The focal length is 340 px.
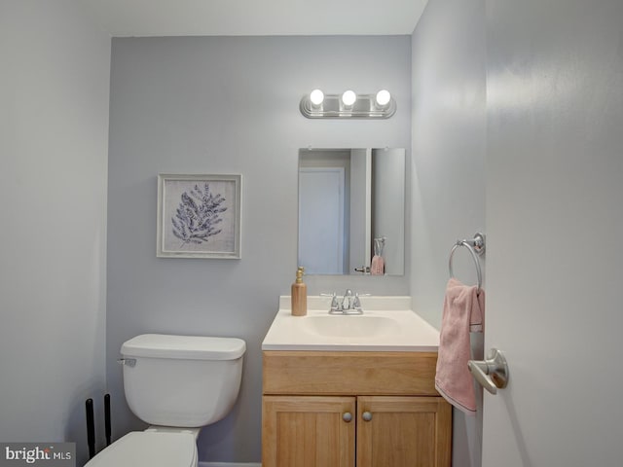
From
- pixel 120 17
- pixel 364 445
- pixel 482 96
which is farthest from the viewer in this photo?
pixel 120 17

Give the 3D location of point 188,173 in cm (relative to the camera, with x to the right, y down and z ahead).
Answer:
(-67, -33, 185)

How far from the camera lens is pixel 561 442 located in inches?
18.6

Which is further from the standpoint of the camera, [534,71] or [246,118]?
[246,118]

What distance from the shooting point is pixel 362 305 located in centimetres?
185

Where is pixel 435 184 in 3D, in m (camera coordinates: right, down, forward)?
(0.54, -0.21, 1.47)

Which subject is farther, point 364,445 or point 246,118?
point 246,118

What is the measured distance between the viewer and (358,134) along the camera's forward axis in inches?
73.3

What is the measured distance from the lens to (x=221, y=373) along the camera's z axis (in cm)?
161

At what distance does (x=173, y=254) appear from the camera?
6.04 ft

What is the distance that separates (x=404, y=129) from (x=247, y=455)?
6.42 ft

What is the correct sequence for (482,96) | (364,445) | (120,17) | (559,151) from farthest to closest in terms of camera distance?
1. (120,17)
2. (364,445)
3. (482,96)
4. (559,151)

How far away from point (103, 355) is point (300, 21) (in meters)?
2.05

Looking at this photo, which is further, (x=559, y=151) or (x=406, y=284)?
(x=406, y=284)

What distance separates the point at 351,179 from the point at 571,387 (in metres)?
1.48

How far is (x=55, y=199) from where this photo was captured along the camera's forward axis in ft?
4.88

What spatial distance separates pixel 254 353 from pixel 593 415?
1.61 m

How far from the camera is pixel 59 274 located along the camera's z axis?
4.98ft

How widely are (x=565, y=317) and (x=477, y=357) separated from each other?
0.68 m

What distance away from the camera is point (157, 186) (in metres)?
1.86

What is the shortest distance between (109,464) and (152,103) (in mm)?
1675

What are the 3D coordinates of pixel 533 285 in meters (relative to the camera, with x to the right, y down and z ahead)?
(0.36, 0.08, 0.54)

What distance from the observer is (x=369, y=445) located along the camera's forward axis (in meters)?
1.26
